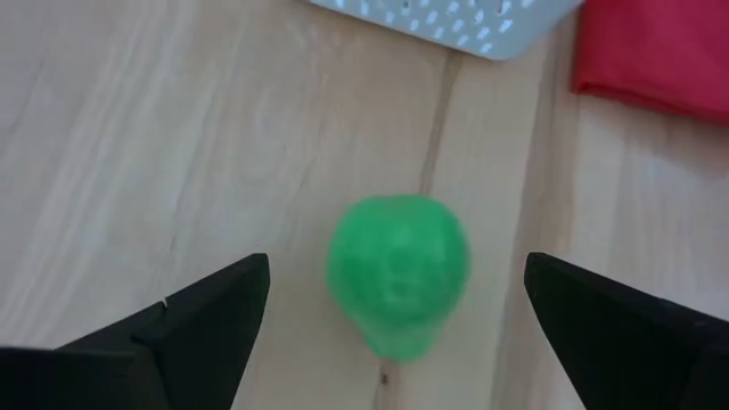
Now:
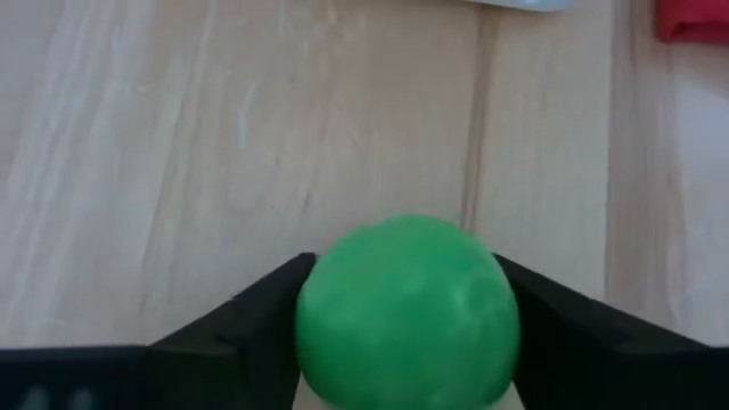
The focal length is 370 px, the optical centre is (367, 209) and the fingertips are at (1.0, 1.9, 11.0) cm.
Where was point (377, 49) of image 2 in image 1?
[368, 71]
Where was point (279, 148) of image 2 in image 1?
[286, 139]
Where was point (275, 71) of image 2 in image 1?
[288, 78]
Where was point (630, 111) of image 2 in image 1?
[546, 139]
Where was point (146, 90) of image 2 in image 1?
[186, 79]
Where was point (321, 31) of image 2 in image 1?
[327, 52]
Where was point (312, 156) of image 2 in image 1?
[311, 146]
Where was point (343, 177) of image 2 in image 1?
[333, 163]
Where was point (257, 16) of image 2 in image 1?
[278, 34]
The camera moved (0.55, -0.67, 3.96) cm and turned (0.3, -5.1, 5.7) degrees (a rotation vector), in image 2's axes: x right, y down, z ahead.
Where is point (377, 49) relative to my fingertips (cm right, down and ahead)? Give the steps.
In image 1: (368, 71)
Lens distortion: small
Without the rotation = (368, 71) rotated by (-0.3, 5.1, -5.7) degrees = (387, 72)
Parallax in y = 72 − 49 = 23 px
Pixels from centre = 72 − 209 = -137 px
Depth = (focal length × move down − pixels from centre × move ahead) ÷ parallax = (370 × (-0.67) − (-137) × 3.96) ÷ 23 = (-247.9 − (-542.52)) ÷ 23 = 294.62 ÷ 23 = 12.8 cm
Right of the camera = (x − centre x) × depth ÷ focal length = (377 − 367) × 12.8 ÷ 370 = 0.3 cm
Down from the camera = (y − centre y) × depth ÷ focal length = (49 − 209) × 12.8 ÷ 370 = -5.5 cm
From the fingertips = (right, down, depth) − fingertips = (0.3, -5.5, 12.8) − (1.0, 1.9, 11.0) = (-0.7, -7.4, 1.8) cm
Between the fingers? no
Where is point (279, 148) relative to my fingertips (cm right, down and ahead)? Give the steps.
In image 1: (286, 139)
Lens distortion: small
Without the rotation = (286, 139) rotated by (-0.3, 5.1, -5.7) degrees = (314, 149)
Parallax in x = 314 − 279 = 35 px
Pixels from centre = 314 − 367 = -53 px
Depth = (focal length × move right − pixels from centre × move ahead) ÷ parallax = (370 × 0.55 − (-53) × 3.96) ÷ 35 = (203.5 − (-209.88)) ÷ 35 = 413.38 ÷ 35 = 11.8 cm
Right of the camera = (x − centre x) × depth ÷ focal length = (279 − 367) × 11.8 ÷ 370 = -2.8 cm
Down from the camera = (y − centre y) × depth ÷ focal length = (148 − 209) × 11.8 ÷ 370 = -1.9 cm
From the fingertips = (right, down, depth) − fingertips = (-2.8, -1.9, 11.8) − (1.0, 1.9, 11.0) = (-3.8, -3.8, 0.8) cm
Between the fingers? no
